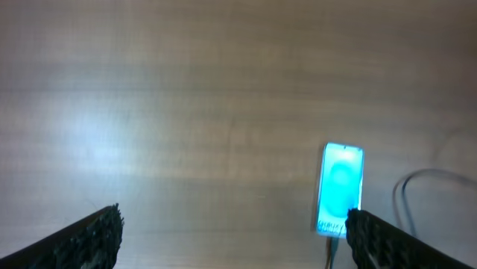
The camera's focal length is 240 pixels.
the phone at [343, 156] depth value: 0.41 metres
